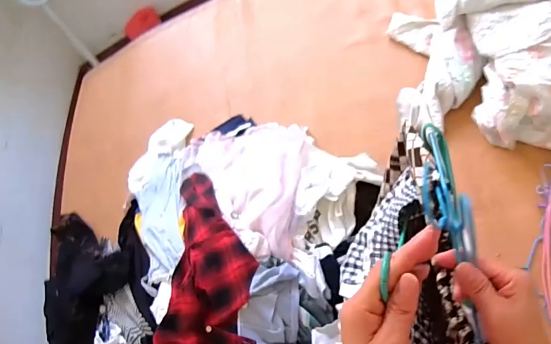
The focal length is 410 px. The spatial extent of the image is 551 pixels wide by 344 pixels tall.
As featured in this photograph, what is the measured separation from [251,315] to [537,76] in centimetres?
84.6

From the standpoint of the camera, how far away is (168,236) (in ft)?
3.52

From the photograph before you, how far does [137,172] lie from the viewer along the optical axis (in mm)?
1323

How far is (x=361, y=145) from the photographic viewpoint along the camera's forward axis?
3.511ft

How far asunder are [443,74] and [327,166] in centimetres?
41.0

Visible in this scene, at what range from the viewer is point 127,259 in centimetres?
111.7

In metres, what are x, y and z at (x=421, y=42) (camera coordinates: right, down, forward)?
(0.407, -0.398, 1.128)

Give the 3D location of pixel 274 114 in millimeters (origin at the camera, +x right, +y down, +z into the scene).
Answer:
(-9, -175, 1249)

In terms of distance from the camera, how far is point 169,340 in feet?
2.71

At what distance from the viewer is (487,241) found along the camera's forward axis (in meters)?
0.88

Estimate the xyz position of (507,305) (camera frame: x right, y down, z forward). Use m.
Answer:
(0.185, 0.108, 0.279)

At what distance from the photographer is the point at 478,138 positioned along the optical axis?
97.9cm

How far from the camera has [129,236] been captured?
1179 millimetres

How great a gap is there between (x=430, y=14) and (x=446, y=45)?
0.561ft

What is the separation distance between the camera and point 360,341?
276 mm

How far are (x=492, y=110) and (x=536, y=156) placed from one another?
0.530ft
